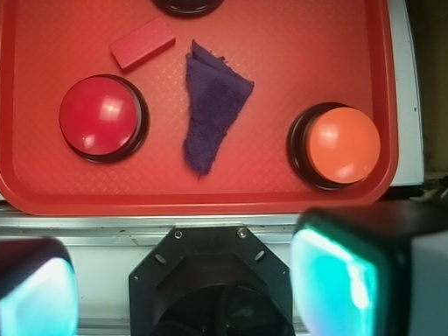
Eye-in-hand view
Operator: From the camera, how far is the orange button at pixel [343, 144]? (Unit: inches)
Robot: It's roughly 10.0 inches from the lens.
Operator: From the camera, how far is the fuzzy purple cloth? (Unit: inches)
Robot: It's roughly 10.9 inches from the lens.
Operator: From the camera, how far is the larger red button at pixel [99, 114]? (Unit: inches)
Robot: It's roughly 9.9 inches from the lens.
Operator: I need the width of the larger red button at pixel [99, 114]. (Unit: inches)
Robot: Probably around 2.9 inches.
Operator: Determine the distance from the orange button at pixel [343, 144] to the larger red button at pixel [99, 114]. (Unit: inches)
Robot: Best guess: 8.6 inches.
